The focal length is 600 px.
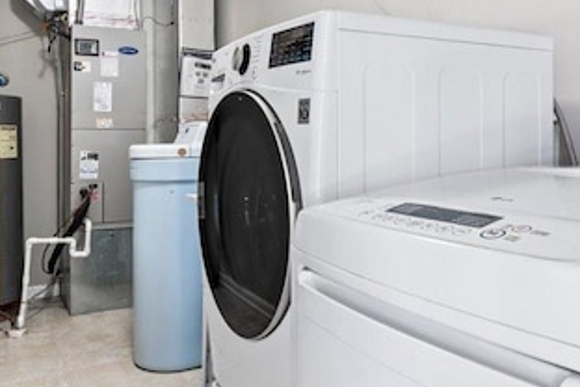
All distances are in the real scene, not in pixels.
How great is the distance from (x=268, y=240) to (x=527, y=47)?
78 centimetres

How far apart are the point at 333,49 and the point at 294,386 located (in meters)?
0.63

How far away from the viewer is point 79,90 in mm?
3789

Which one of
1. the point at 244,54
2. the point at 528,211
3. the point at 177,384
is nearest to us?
the point at 528,211

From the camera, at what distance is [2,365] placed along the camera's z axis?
2.96 meters

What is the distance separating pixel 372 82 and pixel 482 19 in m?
0.86

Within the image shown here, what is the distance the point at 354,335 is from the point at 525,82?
2.87ft

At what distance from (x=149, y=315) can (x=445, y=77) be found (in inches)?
76.2

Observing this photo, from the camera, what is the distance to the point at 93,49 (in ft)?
12.4

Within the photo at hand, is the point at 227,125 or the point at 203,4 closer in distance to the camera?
the point at 227,125

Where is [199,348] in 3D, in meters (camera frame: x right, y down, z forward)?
(-0.40, 0.70, 2.83)

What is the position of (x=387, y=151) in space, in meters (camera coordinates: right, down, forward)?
(0.21, -0.09, 1.24)

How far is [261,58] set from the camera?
138 centimetres

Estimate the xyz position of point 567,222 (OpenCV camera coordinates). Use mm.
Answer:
(346, 35, 733)

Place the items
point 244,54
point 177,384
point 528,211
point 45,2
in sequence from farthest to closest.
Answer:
1. point 45,2
2. point 177,384
3. point 244,54
4. point 528,211

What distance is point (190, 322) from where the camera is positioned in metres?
2.80

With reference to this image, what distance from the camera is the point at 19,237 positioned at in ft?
12.6

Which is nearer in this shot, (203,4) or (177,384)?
(177,384)

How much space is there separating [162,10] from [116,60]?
22.9 inches

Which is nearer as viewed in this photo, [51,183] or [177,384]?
[177,384]

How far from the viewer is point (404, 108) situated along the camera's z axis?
126cm

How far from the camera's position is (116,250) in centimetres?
387

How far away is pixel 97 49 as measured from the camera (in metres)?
3.80
